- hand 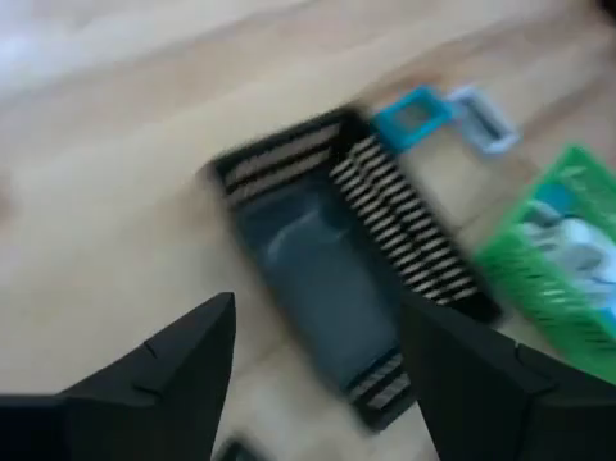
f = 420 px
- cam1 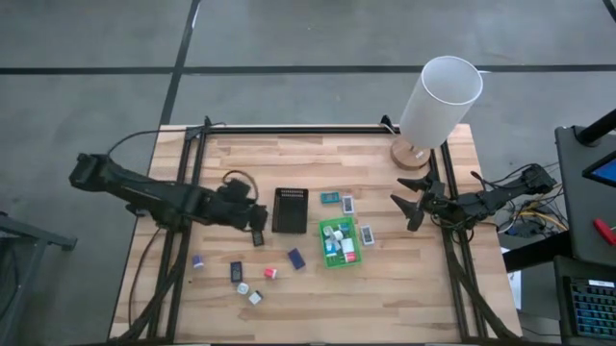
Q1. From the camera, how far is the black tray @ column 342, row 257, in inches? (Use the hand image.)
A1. About 10.7 inches.

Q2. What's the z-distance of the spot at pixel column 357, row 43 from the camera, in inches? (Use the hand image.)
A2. About 13.9 inches.

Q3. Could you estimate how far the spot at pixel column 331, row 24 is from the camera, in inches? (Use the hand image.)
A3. About 13.9 inches.

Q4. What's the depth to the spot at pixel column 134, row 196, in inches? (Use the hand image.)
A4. About 9.5 inches.

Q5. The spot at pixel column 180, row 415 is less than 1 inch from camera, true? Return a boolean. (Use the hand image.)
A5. False

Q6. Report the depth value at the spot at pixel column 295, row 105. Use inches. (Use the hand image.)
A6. About 12.1 inches.

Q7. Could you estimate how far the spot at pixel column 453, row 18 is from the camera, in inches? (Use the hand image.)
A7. About 16.2 inches.

